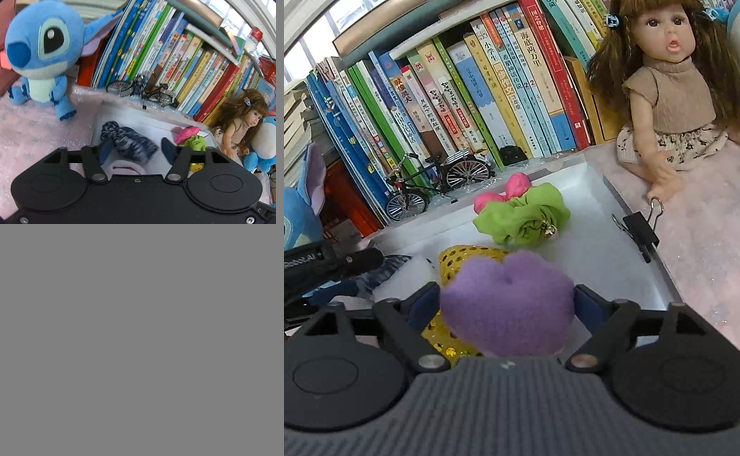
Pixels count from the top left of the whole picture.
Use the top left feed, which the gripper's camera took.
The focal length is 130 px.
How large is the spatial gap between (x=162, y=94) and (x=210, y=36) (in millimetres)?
217

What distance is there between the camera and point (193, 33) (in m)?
0.26

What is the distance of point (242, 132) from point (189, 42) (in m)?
0.33

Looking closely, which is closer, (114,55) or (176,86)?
(114,55)

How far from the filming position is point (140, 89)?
1.093 feet

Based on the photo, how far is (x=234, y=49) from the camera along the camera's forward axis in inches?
10.54

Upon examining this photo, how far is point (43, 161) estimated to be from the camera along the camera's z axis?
0.06 metres

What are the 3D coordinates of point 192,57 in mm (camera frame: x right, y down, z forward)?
(150, -139, 307)

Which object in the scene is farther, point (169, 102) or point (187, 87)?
point (187, 87)

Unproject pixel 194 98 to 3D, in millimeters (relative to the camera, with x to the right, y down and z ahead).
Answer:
(187, -33, 391)

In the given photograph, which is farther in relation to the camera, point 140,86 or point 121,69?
point 140,86

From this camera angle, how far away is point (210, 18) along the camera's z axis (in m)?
0.23

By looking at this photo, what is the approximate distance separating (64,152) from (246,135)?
0.51 metres

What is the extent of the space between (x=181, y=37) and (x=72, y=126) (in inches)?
12.13

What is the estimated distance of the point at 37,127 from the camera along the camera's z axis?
0.531ft

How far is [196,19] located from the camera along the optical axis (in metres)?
0.23

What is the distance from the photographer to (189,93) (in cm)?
38.7

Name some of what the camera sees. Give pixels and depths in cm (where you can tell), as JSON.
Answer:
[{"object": "navy patterned cloth pouch", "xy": [128, 141]}, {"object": "blue Stitch plush", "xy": [41, 56], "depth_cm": 11.5}, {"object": "model bicycle", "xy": [139, 91], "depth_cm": 33.4}, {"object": "white box", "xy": [131, 115], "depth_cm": 26.0}]
